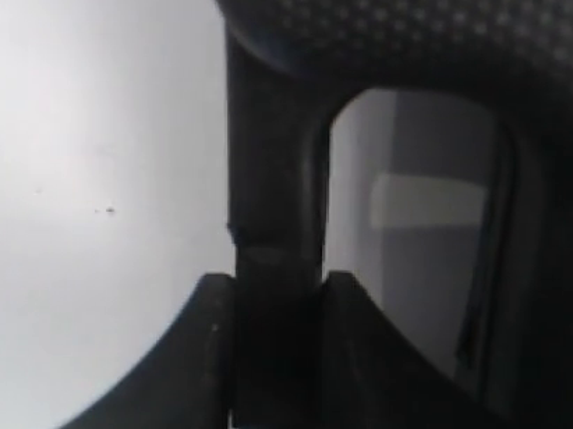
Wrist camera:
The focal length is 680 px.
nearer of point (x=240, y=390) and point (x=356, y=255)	Point (x=240, y=390)
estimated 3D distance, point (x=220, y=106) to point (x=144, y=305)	5.7 cm
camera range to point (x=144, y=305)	17.1 cm
